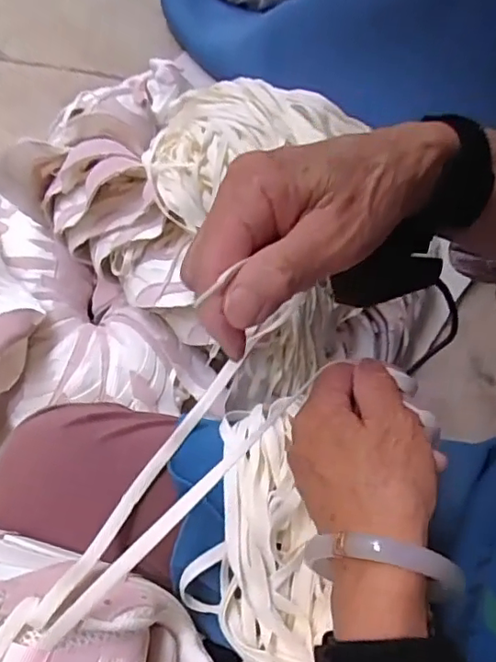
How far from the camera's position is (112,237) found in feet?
2.313

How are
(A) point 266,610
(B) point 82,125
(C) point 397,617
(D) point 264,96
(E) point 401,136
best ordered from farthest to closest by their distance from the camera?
(B) point 82,125
(D) point 264,96
(A) point 266,610
(E) point 401,136
(C) point 397,617

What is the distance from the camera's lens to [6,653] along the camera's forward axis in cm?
25.1

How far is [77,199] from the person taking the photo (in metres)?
0.735

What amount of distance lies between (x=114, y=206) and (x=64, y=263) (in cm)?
14.2

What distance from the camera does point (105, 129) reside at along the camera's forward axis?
2.554 feet

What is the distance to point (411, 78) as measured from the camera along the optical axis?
5.456 feet

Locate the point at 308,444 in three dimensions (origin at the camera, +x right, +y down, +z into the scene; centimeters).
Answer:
(2.8, 5.4, 26.0)

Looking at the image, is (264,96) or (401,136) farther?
(264,96)

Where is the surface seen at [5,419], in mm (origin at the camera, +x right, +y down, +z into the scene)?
(-310, 117, 714)

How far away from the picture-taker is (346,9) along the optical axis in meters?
1.423

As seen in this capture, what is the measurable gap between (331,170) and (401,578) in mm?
163

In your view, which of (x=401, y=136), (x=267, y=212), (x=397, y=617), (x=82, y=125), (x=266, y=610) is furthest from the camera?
(x=82, y=125)

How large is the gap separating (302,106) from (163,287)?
25.0 cm

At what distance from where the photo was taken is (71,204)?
2.416ft

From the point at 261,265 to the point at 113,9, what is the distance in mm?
1399

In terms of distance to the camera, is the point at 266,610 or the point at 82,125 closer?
the point at 266,610

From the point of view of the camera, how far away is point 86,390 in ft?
2.321

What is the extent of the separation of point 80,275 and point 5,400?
0.219m

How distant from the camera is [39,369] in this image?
717 millimetres

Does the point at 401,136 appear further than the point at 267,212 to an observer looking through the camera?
Yes

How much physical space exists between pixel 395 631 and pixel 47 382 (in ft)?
1.967

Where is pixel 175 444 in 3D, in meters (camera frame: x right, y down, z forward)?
(-0.046, 0.073, 0.349)
